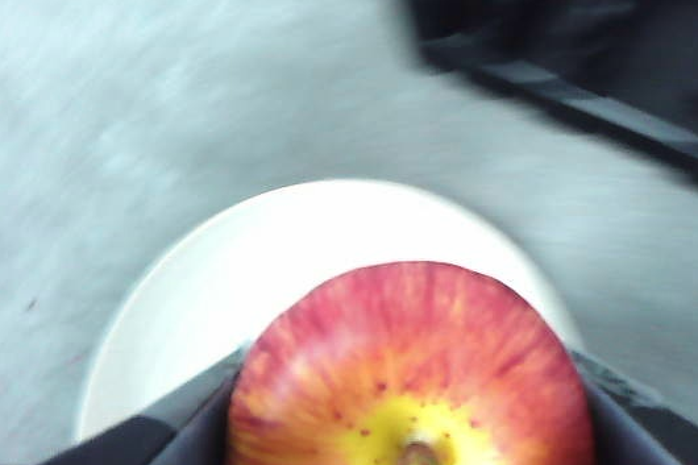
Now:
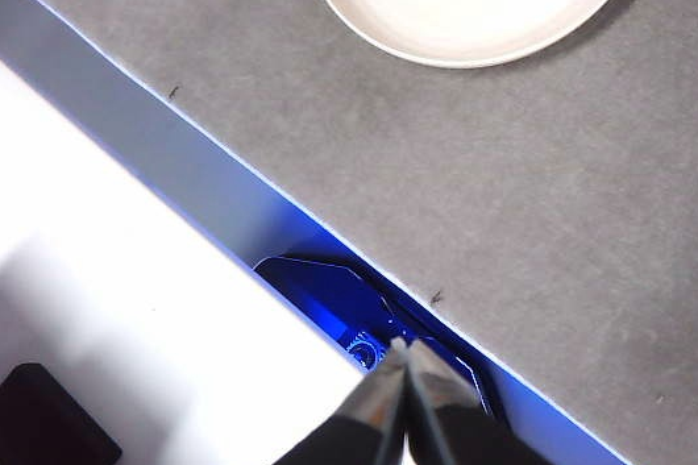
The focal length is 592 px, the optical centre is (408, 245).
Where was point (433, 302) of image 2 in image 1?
out of view
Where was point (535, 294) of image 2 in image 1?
out of view
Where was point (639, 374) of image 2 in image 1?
out of view
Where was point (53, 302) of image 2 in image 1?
out of view
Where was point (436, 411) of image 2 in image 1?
on the gripper
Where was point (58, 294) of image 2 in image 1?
out of view
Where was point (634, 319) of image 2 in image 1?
out of view
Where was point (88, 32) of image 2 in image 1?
out of view
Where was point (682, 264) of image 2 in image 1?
out of view
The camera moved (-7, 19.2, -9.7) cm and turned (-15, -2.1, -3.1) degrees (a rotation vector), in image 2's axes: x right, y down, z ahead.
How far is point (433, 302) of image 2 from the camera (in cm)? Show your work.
Same point in image 1: out of view, so can't triangulate
Estimated depth: about 33.7 cm
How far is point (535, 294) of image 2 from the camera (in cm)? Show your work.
Same point in image 1: out of view, so can't triangulate
Estimated depth: about 32.8 cm
